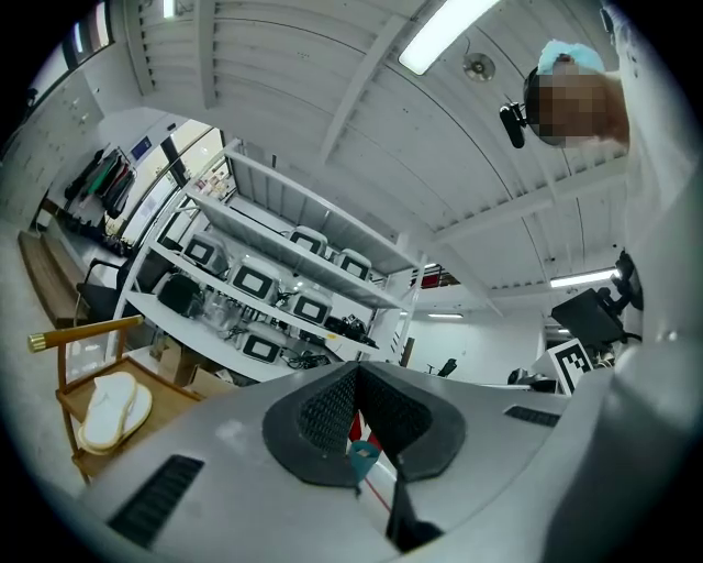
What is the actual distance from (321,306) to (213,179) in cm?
123.4

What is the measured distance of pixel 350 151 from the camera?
66.11 inches

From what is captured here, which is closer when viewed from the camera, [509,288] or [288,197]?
[288,197]

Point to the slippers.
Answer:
(111,409)

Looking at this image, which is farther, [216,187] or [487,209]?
[487,209]

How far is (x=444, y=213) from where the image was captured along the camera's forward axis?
6.609ft

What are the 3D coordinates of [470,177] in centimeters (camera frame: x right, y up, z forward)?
(122.2, 110.8, 140.5)

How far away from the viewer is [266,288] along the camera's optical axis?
100.9 cm

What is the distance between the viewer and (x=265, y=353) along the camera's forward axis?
102.7 cm

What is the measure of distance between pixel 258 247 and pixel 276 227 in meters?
0.32

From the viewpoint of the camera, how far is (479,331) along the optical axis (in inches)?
155.25

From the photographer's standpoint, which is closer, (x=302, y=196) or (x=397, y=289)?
(x=302, y=196)

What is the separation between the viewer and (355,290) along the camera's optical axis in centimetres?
149.6

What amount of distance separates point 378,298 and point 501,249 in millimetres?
2201

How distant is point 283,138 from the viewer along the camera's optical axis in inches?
62.68

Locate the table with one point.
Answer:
(165, 409)

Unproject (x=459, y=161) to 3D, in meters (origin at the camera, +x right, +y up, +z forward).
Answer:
(1.045, 1.216, 1.309)

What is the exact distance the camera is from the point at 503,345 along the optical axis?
321.6cm

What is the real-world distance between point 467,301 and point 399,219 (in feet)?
11.37
